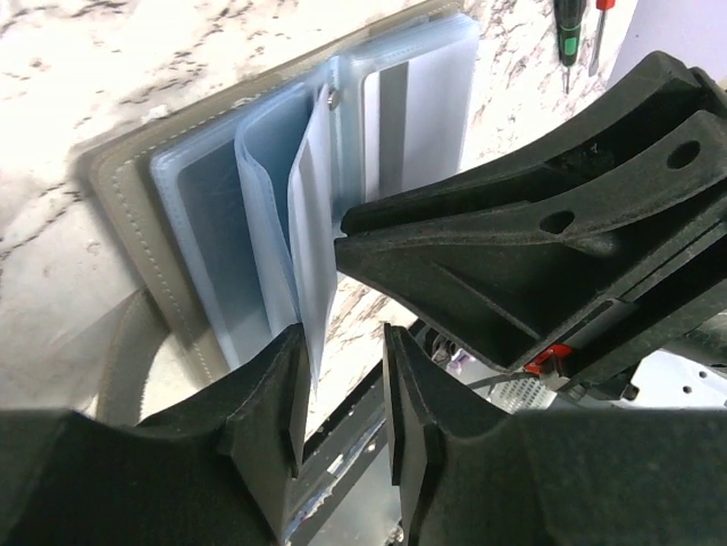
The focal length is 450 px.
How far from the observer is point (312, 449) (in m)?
0.300

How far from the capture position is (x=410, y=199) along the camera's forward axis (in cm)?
16.4

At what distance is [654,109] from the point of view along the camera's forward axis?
0.428ft

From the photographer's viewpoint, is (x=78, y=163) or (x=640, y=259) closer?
(x=78, y=163)

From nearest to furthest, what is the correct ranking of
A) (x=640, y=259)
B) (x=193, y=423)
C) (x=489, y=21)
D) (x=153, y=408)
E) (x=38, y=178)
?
(x=193, y=423)
(x=38, y=178)
(x=640, y=259)
(x=153, y=408)
(x=489, y=21)

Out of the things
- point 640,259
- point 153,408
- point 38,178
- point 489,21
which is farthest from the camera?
point 489,21

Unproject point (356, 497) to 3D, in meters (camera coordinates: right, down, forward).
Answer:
(-0.011, 0.212, 0.429)

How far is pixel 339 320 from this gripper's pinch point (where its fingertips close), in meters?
0.086

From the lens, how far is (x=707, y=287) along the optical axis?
0.390 feet

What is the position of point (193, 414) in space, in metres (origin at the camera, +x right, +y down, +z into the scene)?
(-0.029, 0.023, 0.075)

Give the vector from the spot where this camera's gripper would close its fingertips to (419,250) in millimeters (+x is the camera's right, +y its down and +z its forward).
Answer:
(25, -28, 3)

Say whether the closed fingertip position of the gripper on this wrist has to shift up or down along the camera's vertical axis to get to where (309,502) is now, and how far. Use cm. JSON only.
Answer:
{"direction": "down", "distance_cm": 14.8}

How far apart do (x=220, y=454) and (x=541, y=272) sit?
116 mm

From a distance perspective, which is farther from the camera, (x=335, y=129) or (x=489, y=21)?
(x=489, y=21)

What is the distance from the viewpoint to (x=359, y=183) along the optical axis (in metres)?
0.167

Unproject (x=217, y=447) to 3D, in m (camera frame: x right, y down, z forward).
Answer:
(-0.022, 0.025, 0.066)

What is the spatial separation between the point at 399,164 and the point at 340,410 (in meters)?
0.194

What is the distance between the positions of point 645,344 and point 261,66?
0.141 m

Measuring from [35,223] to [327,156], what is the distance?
3.38 inches

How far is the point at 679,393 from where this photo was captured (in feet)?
1.128

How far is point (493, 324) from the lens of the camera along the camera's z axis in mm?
168

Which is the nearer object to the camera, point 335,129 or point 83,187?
point 83,187

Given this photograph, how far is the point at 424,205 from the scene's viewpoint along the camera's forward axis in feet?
0.535

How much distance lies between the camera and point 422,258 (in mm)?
155

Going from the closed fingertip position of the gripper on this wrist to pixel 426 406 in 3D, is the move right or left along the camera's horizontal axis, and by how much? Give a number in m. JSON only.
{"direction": "right", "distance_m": 0.017}

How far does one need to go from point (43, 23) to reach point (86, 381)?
90mm

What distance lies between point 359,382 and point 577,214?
22.4cm
